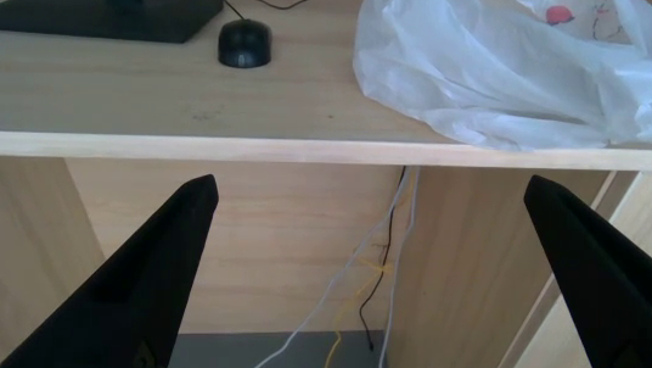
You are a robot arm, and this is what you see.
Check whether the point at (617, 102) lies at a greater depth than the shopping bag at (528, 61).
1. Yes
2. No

2

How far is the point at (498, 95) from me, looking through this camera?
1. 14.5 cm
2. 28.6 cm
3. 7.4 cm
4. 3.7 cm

2

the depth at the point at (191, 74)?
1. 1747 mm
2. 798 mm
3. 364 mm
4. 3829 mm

3

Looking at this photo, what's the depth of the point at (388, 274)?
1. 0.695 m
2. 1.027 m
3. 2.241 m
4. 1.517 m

2

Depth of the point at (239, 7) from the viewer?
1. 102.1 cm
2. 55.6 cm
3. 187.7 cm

2

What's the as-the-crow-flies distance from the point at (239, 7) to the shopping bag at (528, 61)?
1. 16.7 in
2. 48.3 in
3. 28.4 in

1

